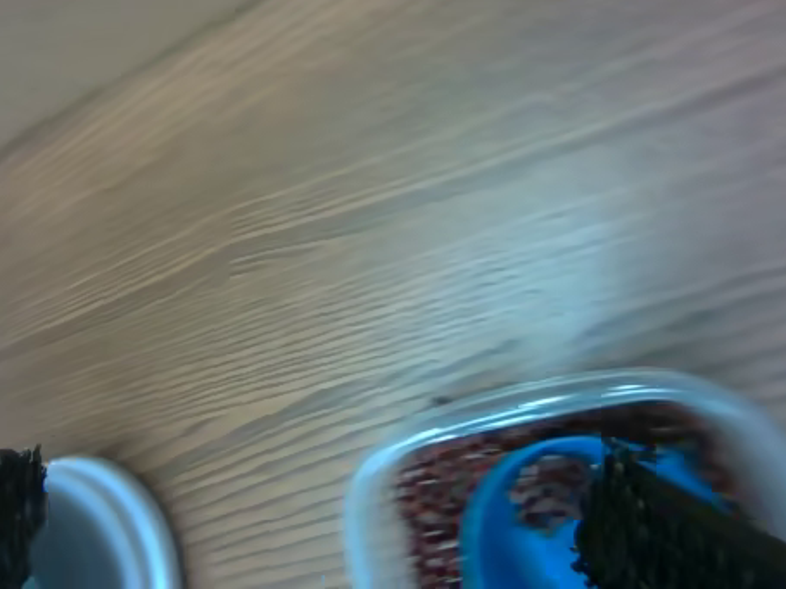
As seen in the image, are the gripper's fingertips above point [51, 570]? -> yes
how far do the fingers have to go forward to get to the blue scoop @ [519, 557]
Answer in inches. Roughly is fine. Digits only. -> 3
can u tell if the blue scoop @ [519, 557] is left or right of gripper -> right
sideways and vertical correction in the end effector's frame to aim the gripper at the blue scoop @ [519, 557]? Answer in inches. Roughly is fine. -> 3 right / 5 down
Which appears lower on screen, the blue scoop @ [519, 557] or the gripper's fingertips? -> the blue scoop @ [519, 557]
